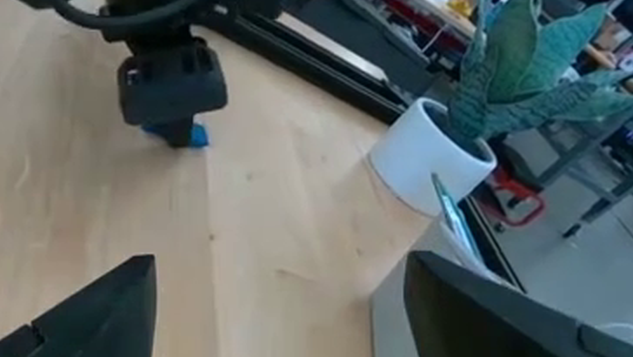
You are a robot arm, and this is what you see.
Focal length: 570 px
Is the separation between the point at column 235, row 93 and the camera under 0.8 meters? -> yep
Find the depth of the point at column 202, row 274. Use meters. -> approx. 0.31 meters
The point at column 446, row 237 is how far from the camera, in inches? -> approx. 13 inches
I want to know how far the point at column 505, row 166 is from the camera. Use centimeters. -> approx. 338 centimeters
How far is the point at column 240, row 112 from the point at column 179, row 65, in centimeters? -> approx. 20 centimeters
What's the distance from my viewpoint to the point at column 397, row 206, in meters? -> approx. 0.54 meters
